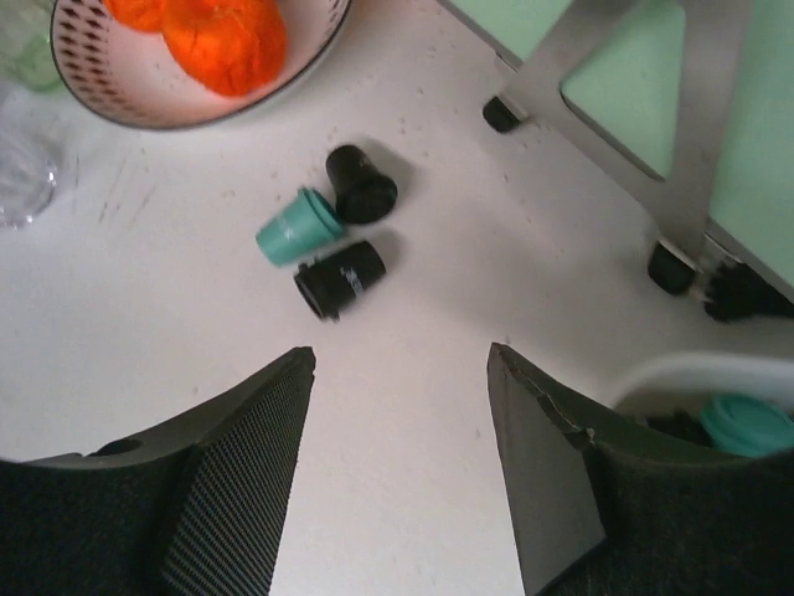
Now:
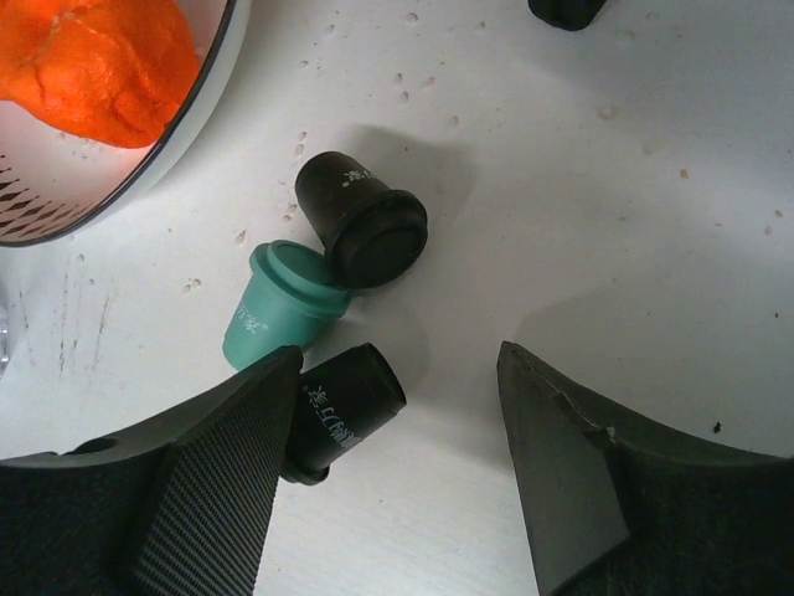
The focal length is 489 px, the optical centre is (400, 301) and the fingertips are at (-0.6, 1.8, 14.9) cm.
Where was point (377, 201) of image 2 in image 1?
[376, 178]
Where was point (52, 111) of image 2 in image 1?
[193, 57]
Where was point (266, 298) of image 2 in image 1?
[301, 215]
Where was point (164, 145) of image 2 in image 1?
[258, 106]
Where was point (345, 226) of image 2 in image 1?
[355, 186]
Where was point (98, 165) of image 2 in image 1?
[180, 96]
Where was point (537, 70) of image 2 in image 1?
[477, 145]
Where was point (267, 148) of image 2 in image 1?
[308, 129]
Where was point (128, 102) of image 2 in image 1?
[239, 70]
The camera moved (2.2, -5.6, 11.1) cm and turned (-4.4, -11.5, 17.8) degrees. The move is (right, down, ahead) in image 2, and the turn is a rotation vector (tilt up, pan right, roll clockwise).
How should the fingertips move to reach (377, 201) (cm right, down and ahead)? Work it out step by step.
Same point in image 1: (376, 178)
Lens distortion: small
Without the rotation = (376, 178) rotated by (4.4, 11.5, -17.8) degrees = (430, 136)
Parallax in y = 136 - 201 = -65 px
Pixels from centre = 136 - 301 = -165 px
Depth = (focal length * move down - pixels from centre * move ahead) / parallax = (489 * (-5.6) - (-165) * 11.1) / (-65) = (-2738.4 - (-1831.5)) / (-65) = -906.9 / (-65) = 14.0 cm
Right of the camera = (x - centre x) * depth / focal length = (377 - 400) * 14.0 / 489 = -0.7 cm
Down from the camera = (y - centre y) * depth / focal length = (201 - 301) * 14.0 / 489 = -2.9 cm
Offset = (right, down, depth) - fingertips = (-0.7, -2.9, 14.0) - (-0.6, 1.8, 14.9) = (-0.1, -4.7, -0.9) cm
Between the fingers? no
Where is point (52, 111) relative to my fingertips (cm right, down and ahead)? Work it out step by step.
Same point in image 1: (193, 57)
Lens distortion: small
Without the rotation = (193, 57) rotated by (4.4, 11.5, -17.8) degrees = (229, 88)
Parallax in x = 229 - 52 = 177 px
Pixels from centre = 229 - 400 = -171 px
Depth = (focal length * move right - pixels from centre * move ahead) / parallax = (489 * 2.2 - (-171) * 11.1) / 177 = (1075.8 - (-1898.1)) / 177 = 2973.9 / 177 = 16.8 cm
Right of the camera ≈ -12.1 cm
Down from the camera ≈ -6.6 cm
Offset = (right, down, depth) - fingertips = (-12.1, -6.6, 16.8) - (-0.6, 1.8, 14.9) = (-11.5, -8.4, 1.9) cm
Between the fingers? no
